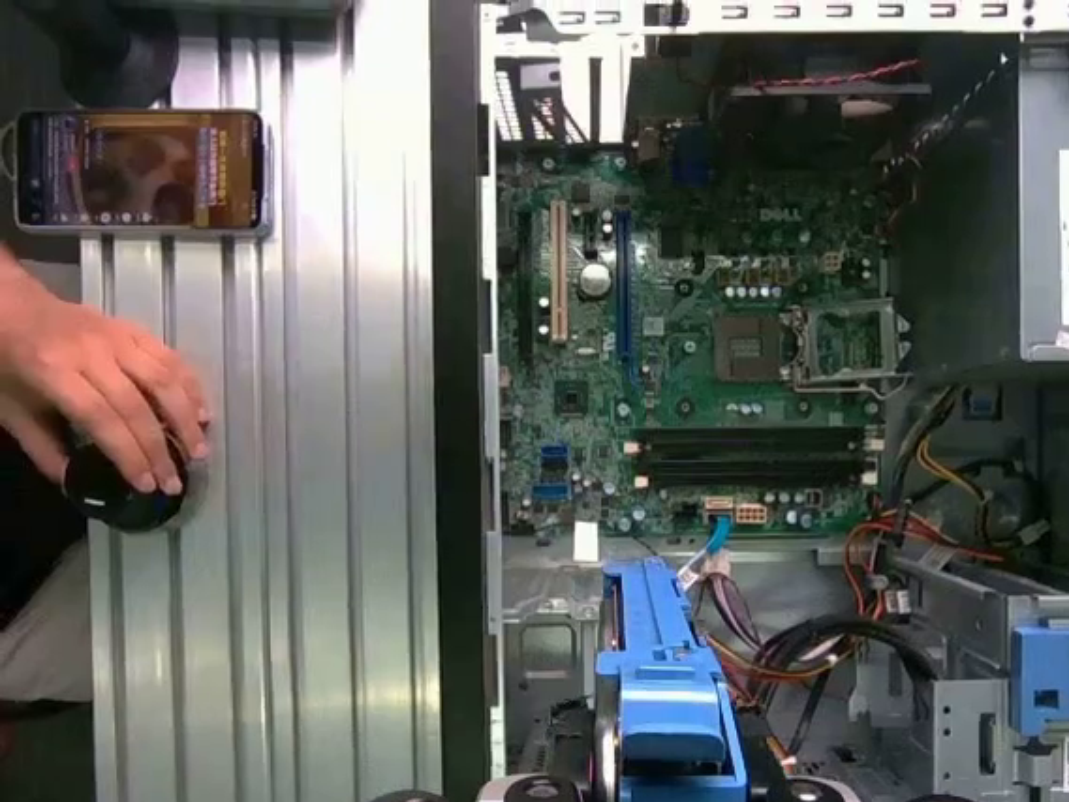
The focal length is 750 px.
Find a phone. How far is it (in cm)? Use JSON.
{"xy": [98, 169], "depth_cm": 48.0}
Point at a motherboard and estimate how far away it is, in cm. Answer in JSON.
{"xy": [699, 333], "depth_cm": 47.8}
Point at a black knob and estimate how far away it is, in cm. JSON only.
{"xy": [98, 489], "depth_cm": 45.0}
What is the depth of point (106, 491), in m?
0.451
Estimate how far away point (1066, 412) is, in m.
0.442
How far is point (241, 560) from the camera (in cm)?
50.2
